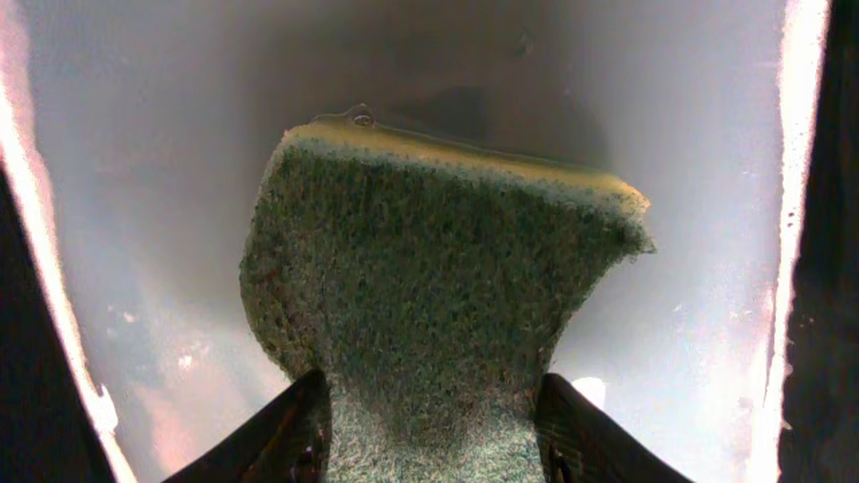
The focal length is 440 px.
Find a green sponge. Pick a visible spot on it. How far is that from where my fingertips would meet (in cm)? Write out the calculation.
Where the fingertips would meet: pixel (429, 396), depth: about 9.5 cm
Green sponge: pixel (434, 247), depth: about 7.7 cm
Forward = object depth - fingertip depth = 7.7 - 9.5 = -1.8 cm
Right of the fingertips: about 0.1 cm
Down from the fingertips: about -3.3 cm
Straight-line distance = sqrt(forward^2 + right^2 + down^2) = sqrt((-1.8)^2 + 0.1^2 + (-3.3)^2) = 3.8 cm
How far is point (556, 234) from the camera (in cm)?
7.6
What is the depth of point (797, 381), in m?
0.102
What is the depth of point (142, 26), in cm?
8.8
